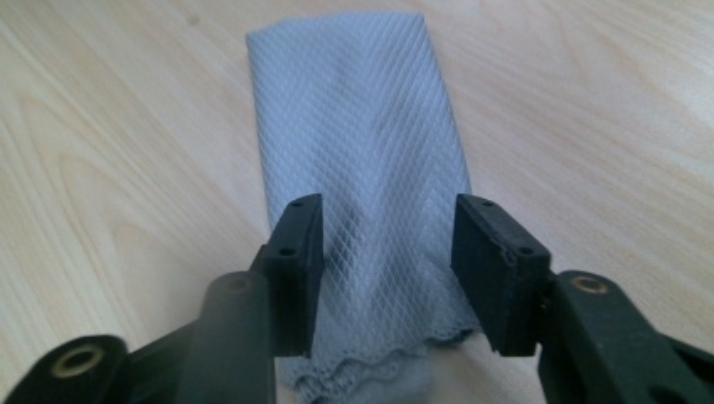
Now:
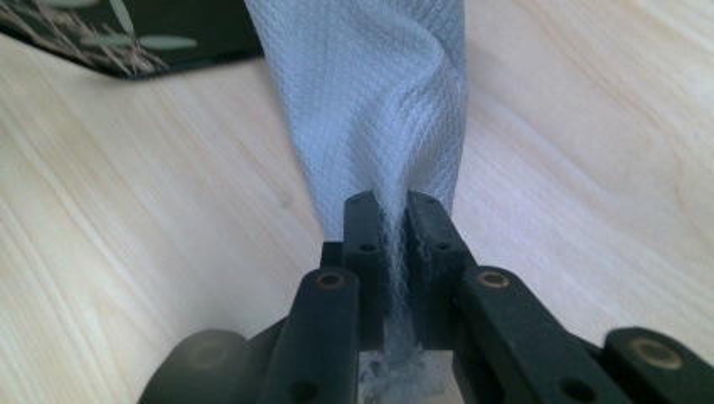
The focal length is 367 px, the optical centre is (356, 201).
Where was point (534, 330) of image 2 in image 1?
on the gripper
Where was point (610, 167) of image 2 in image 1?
out of view
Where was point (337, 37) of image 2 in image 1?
out of view
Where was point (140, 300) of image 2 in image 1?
[56, 93]
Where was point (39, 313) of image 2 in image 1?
out of view
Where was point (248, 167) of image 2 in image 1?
out of view
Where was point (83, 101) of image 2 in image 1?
out of view
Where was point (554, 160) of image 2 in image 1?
out of view
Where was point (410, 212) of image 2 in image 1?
on the gripper
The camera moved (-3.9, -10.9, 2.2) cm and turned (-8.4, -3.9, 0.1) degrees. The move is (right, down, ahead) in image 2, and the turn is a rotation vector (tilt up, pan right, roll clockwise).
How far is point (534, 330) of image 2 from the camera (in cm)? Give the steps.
In image 1: it moves with the camera, so can't triangulate
Depth ≈ 5.6 cm
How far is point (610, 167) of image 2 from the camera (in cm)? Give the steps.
In image 1: out of view, so can't triangulate
Depth ≈ 12.3 cm
